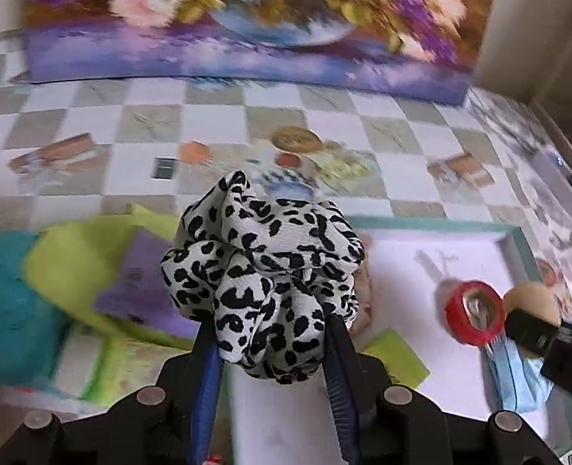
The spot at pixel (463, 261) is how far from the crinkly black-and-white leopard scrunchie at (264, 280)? 11.1 inches
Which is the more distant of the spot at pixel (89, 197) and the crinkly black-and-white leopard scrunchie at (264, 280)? The spot at pixel (89, 197)
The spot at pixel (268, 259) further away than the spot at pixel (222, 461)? No
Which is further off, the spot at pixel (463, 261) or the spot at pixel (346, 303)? The spot at pixel (463, 261)
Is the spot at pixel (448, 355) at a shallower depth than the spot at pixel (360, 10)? Yes
